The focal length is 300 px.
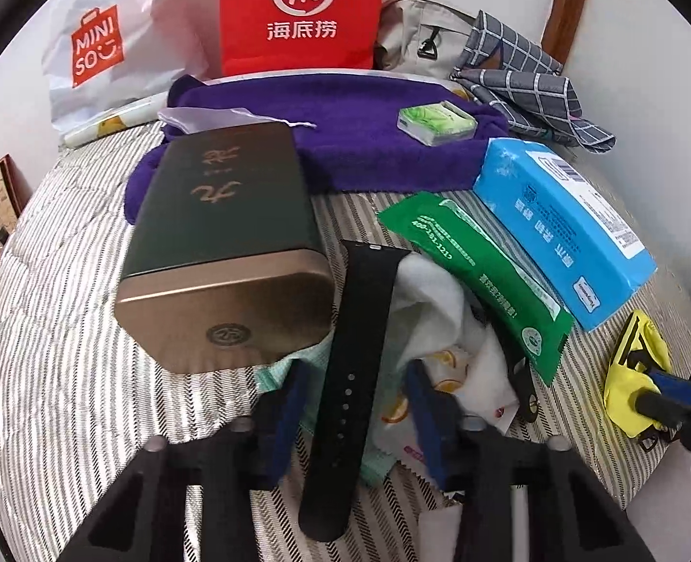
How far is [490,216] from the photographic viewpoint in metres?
0.224

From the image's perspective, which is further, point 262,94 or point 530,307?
point 262,94

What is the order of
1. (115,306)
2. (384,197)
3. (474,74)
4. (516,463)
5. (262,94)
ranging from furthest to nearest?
(474,74) > (262,94) > (384,197) > (115,306) > (516,463)

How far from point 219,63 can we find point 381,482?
0.517 meters

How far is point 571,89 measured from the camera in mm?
257

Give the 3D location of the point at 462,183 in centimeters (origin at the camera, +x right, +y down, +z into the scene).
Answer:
(9.8, -8.4, 23.1)

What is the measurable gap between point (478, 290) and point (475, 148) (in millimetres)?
144

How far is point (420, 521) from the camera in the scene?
0.096 meters

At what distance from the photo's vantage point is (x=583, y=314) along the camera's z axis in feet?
0.518

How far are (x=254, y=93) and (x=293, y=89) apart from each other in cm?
4.6

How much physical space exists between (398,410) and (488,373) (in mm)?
44

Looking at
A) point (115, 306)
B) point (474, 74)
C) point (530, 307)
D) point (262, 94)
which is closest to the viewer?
point (115, 306)

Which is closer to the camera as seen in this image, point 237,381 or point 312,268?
point 312,268

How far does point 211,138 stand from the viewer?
139 millimetres

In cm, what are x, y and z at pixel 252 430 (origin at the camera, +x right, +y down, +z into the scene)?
(-2.7, 4.2, 7.4)

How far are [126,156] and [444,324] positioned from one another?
345mm

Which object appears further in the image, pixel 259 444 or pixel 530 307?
pixel 530 307

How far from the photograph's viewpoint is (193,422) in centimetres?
11.3

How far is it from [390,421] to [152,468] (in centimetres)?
8.9

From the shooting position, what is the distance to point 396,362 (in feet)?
0.392

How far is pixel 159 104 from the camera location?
0.274m

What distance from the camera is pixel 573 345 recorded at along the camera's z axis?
0.511 feet

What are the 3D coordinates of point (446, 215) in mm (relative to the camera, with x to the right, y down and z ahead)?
(52, -34, 148)
